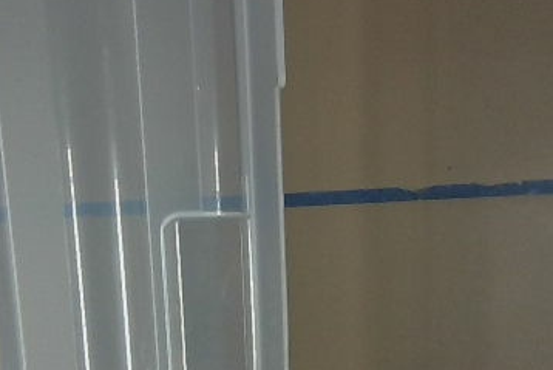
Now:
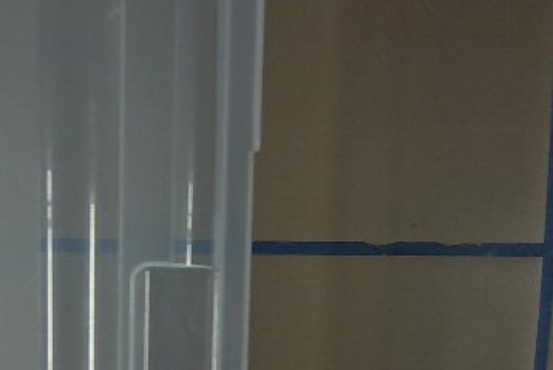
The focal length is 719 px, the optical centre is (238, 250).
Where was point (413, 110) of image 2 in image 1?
[448, 41]
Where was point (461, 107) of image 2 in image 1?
[499, 34]
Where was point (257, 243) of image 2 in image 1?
[290, 194]
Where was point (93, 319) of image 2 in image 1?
[124, 280]
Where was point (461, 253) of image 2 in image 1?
[504, 190]
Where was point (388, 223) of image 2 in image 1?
[426, 164]
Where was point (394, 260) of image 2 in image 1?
[434, 202]
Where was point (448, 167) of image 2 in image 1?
[488, 100]
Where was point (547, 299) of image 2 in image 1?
out of view
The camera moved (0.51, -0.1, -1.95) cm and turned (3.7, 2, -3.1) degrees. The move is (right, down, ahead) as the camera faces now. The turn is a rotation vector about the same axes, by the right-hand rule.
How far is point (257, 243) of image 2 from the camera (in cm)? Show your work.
In image 1: (290, 194)
Lens distortion: small
Without the rotation = (290, 194) rotated by (-3.7, -2, 3.1) degrees = (266, 243)
Parallax in x = 266 - 257 = 9 px, too small to triangulate
Estimated depth ≈ 51.3 cm
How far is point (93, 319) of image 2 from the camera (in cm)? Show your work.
In image 1: (124, 280)
Lens distortion: small
Without the rotation = (124, 280) rotated by (-3.7, -2, 3.1) degrees = (95, 320)
Parallax in x = 95 - 93 = 2 px, too small to triangulate
Estimated depth ≈ 51.6 cm
